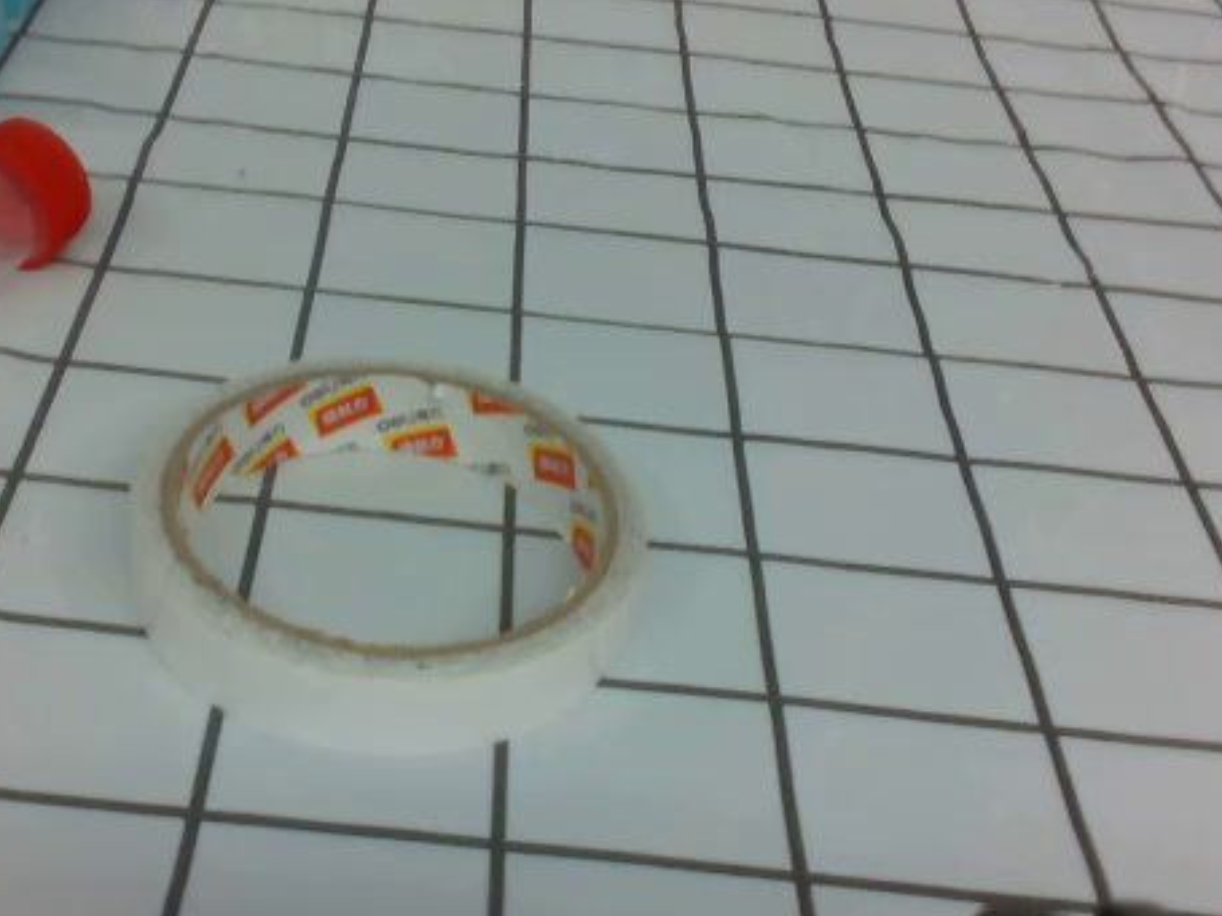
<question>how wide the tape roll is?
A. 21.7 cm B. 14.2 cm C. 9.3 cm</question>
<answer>C</answer>
